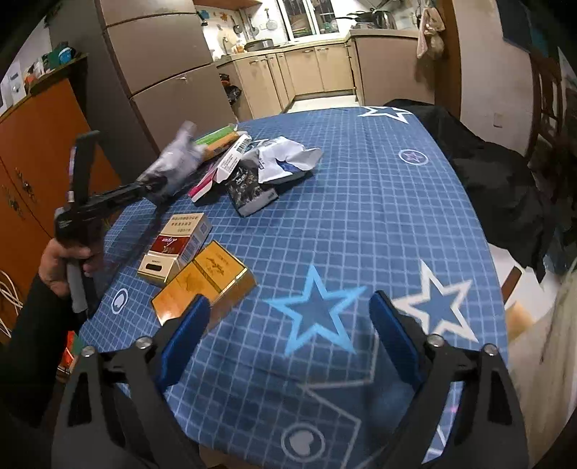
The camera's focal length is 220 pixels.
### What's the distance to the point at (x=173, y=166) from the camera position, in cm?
27.6

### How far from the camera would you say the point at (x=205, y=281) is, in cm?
16.5

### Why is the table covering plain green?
It isn't; it's blue with stars.

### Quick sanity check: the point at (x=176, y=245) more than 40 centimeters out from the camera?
no

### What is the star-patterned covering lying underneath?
Several boxes and packages.

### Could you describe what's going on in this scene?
A table with a blue, star-patterned covering fills most of the view, with a group of boxes and packages toward its left side. A hand on the left holds a black device, and black gripper fingers reach in from the bottom. Behind the table are kitchen cabinets, a counter and a window.

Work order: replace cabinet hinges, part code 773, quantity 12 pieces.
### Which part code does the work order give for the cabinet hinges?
The work order gives part code 773.

